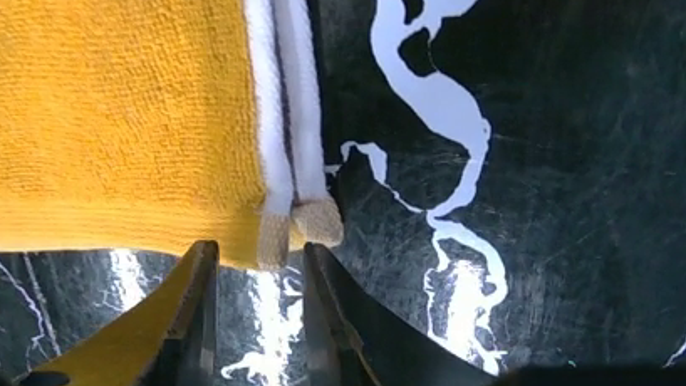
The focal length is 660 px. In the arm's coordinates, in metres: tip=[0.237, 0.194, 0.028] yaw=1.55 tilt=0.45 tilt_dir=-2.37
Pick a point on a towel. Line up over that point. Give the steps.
Towel: pixel (15, 15)
Where the gripper would land: (266, 244)
Offset right in the picture ≈ -0.060 m
Offset up in the picture ≈ 0.048 m
Picture right, in the arm's axes = (cos(yaw), sin(yaw)) = (cos(1.55), sin(1.55)) = (0.021, 1.000)
Picture up, in the arm's axes = (-sin(yaw), cos(yaw)) = (-1.000, 0.021)
Move = offset right * picture right + offset up * picture up = -0.060 * (0.021, 1.000) + 0.048 * (-1.000, 0.021) = (-0.049, -0.059) m
Goal = tip + move = (0.237, 0.194) + (-0.049, -0.059) = (0.188, 0.135) m
Distance to move = sqrt((-0.049)^2 + (-0.059)^2) = 0.077 m
Lined up to begin with (within 0.02 m)? 0.077 >= 0.02, so no
